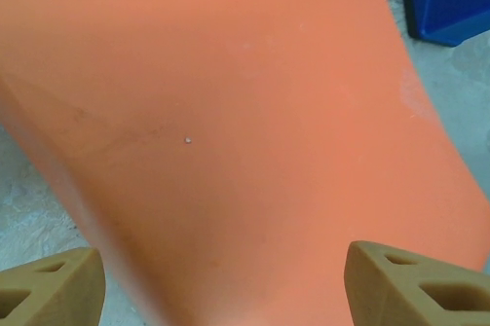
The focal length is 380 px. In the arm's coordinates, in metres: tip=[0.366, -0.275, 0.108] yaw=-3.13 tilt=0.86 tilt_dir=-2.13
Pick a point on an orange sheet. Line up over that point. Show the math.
Orange sheet: at (190, 54)
Where the gripper would land: (117, 239)
Offset right in the picture ≈ -0.004 m
Offset up in the picture ≈ 0.058 m
Picture right, in the arm's axes = (cos(yaw), sin(yaw)) = (cos(-3.13), sin(-3.13)) = (-1.000, -0.012)
Picture up, in the arm's axes = (-sin(yaw), cos(yaw)) = (0.012, -1.000)
Move = offset right · picture right + offset up · picture up = -0.004 · (-1.000, -0.012) + 0.058 · (0.012, -1.000) = (0.005, -0.058) m
Goal = tip + move = (0.366, -0.275) + (0.005, -0.058) = (0.371, -0.333) m
Distance to move = √(0.005² + (-0.058)²) = 0.058 m
Lined up before the move (within 0.02 m)? 0.058 ≥ 0.02, so no
